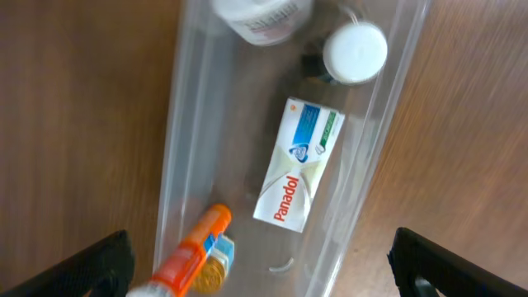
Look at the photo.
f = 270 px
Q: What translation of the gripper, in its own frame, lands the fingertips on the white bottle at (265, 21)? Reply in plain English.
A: Using the gripper's own axes, the move from the fingertips to the white bottle at (265, 21) is 0.1 centimeters right, 7.0 centimeters up and 12.6 centimeters forward.
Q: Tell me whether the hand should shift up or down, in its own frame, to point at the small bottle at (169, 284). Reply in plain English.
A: For pointing at the small bottle at (169, 284), the required vertical shift in the gripper's frame is down.
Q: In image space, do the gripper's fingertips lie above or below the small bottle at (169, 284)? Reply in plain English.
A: The gripper's fingertips appear above the small bottle at (169, 284) in the 2D image.
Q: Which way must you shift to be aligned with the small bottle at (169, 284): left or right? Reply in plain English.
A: To line up with the small bottle at (169, 284), the gripper must shift left.
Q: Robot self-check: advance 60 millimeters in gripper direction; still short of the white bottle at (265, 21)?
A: Yes
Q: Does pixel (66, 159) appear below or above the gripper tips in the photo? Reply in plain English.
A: Pixel (66, 159) appears above the gripper tips in the photo.
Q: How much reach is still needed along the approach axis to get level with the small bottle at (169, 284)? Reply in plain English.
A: The axial distance from the jaws to the small bottle at (169, 284) is 5.1 centimeters.
